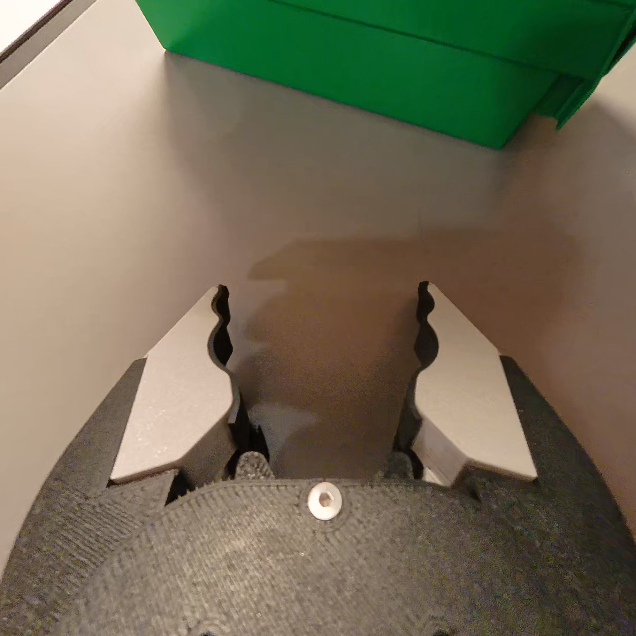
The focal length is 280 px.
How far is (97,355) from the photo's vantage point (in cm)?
15.6

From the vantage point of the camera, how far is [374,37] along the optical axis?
0.484ft

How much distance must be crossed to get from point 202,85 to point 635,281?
309 millimetres

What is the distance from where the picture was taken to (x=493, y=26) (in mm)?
122

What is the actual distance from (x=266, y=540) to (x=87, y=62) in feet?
1.111

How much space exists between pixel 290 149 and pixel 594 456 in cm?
24.0

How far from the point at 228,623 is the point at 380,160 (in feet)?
0.691

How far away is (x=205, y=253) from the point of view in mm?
170

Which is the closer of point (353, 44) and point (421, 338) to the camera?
point (421, 338)

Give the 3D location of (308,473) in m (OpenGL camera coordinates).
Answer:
(-0.005, -0.074, -0.137)

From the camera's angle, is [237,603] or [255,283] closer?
[237,603]

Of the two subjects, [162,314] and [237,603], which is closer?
[237,603]

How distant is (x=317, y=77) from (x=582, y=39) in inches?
5.46

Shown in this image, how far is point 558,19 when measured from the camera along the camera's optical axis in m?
0.111

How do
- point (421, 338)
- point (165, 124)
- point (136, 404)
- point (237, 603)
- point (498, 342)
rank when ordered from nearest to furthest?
point (237, 603), point (136, 404), point (421, 338), point (498, 342), point (165, 124)

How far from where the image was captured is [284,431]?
0.466 ft

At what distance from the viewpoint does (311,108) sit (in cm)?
19.6

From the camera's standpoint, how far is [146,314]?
162 mm

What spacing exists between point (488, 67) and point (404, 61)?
1.72 inches

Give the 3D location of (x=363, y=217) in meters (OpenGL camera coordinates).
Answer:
(0.028, 0.062, -0.171)

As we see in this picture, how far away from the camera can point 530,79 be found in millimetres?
135

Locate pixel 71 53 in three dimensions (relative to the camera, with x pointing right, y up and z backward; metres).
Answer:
(-0.196, 0.210, -0.223)

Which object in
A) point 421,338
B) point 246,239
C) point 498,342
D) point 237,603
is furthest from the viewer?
point 246,239
